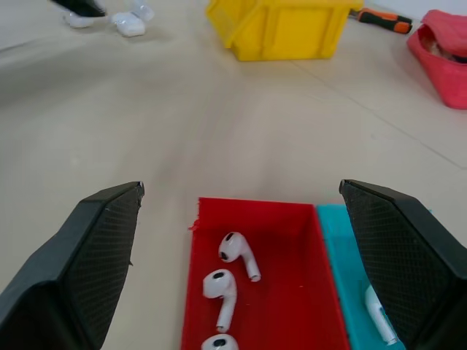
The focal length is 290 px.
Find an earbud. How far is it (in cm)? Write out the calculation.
Pixel: (234, 246)
Endpoints: (223, 240), (257, 265)
Apparent size = sqrt((257 - 223)^2 + (265 - 240)^2) = 42 px
Actual size: about 2.6 cm
Distance = focal length * actual size / apparent size = 290 * 2.6 / 42 = 18.0 cm
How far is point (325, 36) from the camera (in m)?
0.399
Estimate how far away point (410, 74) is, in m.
0.428
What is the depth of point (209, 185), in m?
0.230
